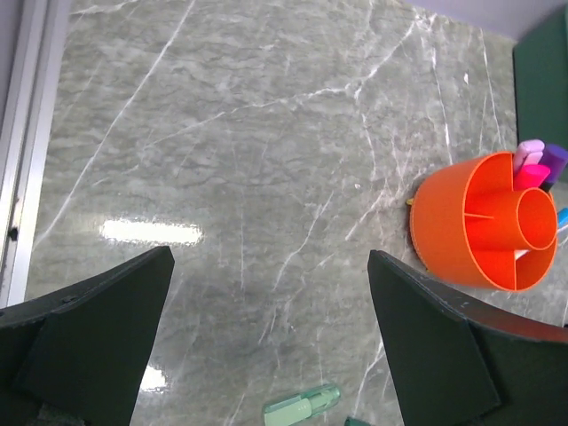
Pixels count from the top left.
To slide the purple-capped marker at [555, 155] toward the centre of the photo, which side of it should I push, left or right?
Right.
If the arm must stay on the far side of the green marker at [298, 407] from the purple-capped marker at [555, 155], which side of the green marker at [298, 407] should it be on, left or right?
Left.
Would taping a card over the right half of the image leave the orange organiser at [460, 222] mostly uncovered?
No.
